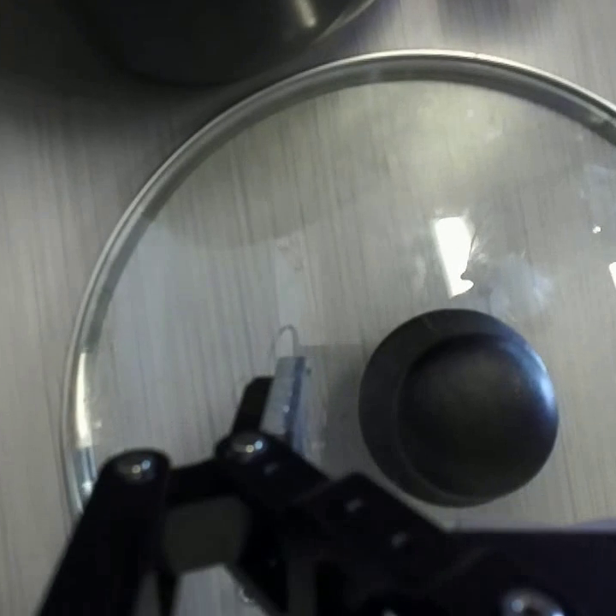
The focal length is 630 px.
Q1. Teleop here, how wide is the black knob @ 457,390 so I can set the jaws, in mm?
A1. 57

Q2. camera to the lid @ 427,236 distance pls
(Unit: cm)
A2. 23.3

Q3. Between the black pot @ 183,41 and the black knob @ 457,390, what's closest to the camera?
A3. black knob

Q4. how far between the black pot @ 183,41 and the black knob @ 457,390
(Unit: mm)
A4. 151

